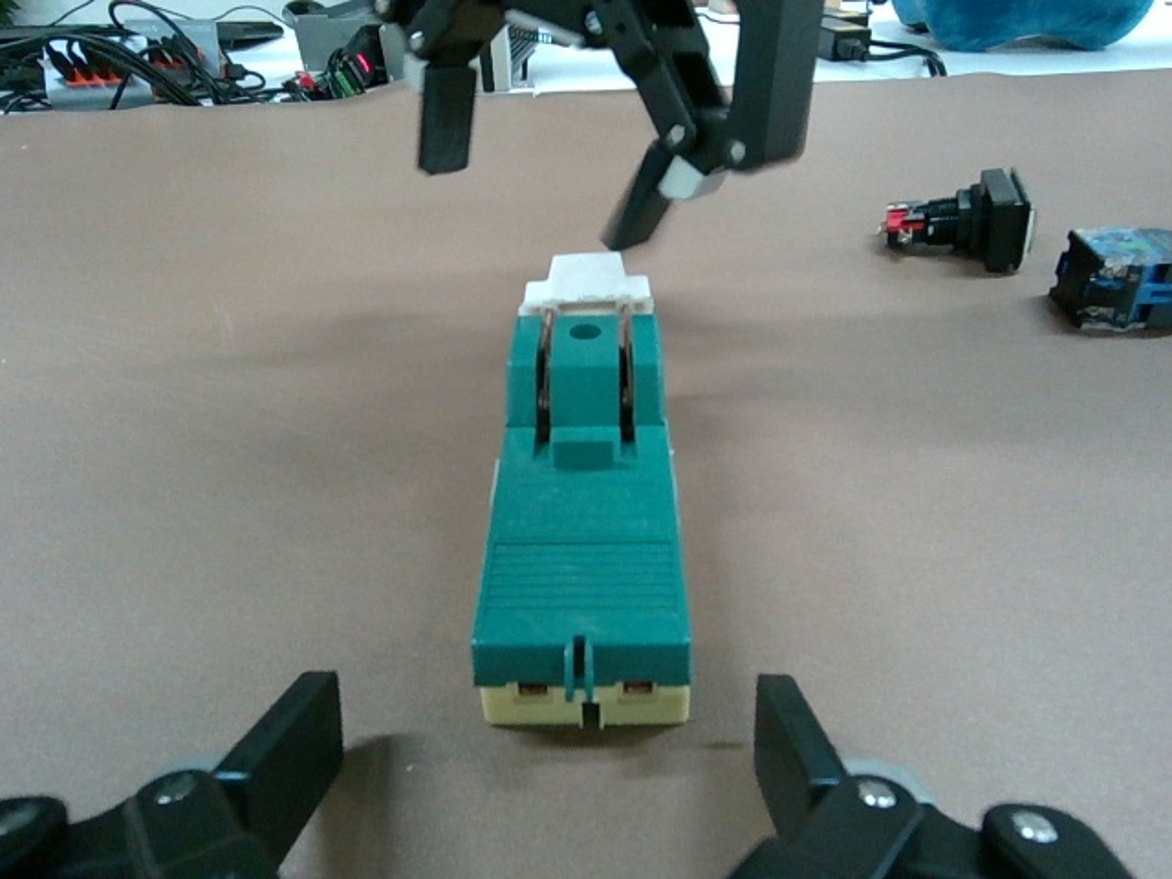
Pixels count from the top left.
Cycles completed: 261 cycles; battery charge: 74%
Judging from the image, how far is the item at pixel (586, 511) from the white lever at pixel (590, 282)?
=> distance from the item at pixel (586, 511) to the white lever at pixel (590, 282) is roughly 0.084 m
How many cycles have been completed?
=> A total of 261 cycles have been completed.
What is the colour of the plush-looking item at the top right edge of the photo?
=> The plush-looking item is blue.
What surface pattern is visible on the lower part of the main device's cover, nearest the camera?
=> The lower part of the cover bears a series of parallel horizontal ridges.
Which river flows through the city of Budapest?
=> The Danube
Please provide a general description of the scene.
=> An electrical device stands at the centre of a brown work surface, with black gripper fingers at the lower edge and another black mechanical gripper above it. Two smaller components lie to the right, while cables and assorted electronic equipment are visible in the background.
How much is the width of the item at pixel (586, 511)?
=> The item at pixel (586, 511) measures 0.042 m across.
